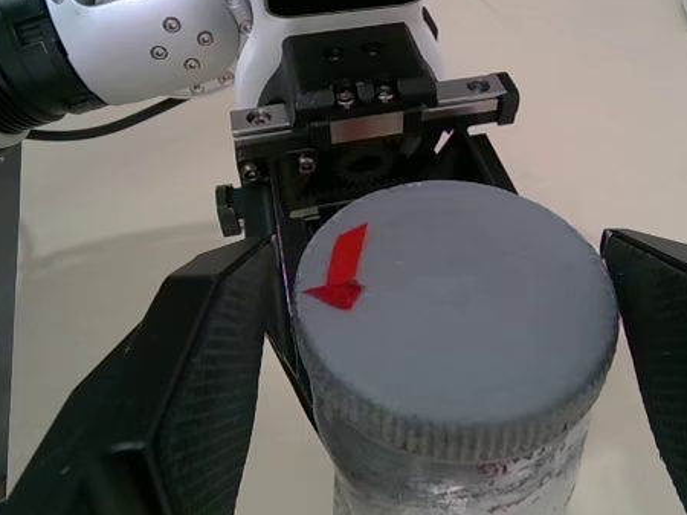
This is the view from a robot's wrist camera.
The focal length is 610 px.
Looking through the camera, the lid at column 452, row 300 is about 8.9 cm away.
In reality, the lid at column 452, row 300 is 4.6 cm wide.
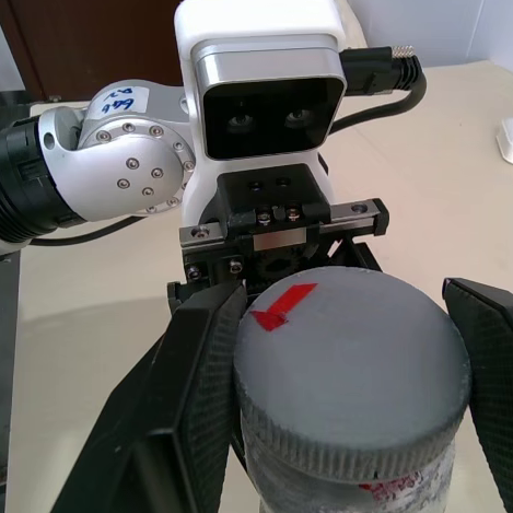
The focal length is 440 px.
Looking through the camera, the grey ribbed lid at column 341, row 357 is about 8.4 cm away.
In reality, the grey ribbed lid at column 341, row 357 is 4.4 cm wide.
